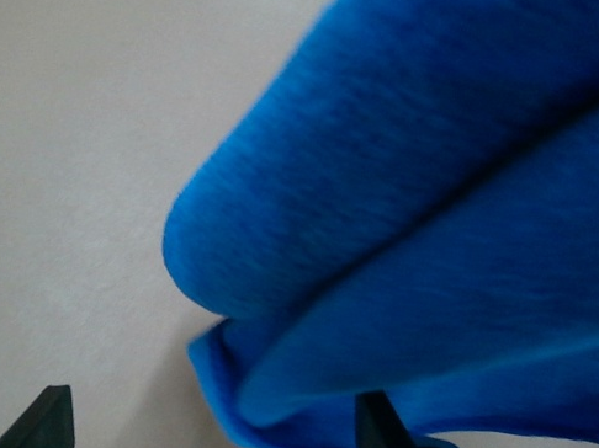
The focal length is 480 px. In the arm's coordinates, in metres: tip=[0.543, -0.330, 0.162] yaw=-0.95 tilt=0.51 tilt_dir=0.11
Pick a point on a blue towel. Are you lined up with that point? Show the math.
Blue towel: pixel (440, 233)
Where the gripper would land: (197, 393)
Offset right in the image ≈ 0.032 m
Offset up in the image ≈ 0.033 m
Image right, in the arm's axes = (cos(yaw), sin(yaw)) = (cos(-0.95), sin(-0.95)) = (0.582, -0.813)
Image up, in the arm's axes = (-sin(yaw), cos(yaw)) = (0.813, 0.582)
Move = offset right * image right + offset up * image up = 0.032 * (0.582, -0.813) + 0.033 * (0.813, 0.582) = (0.045, -0.007) m
Target = tip + move = (0.543, -0.330) + (0.045, -0.007) = (0.588, -0.337) m
Length of the move = sqrt(0.045^2 + (-0.007)^2) = 0.046 m
Lined up (within 0.02 m)? 0.046 >= 0.02, so no
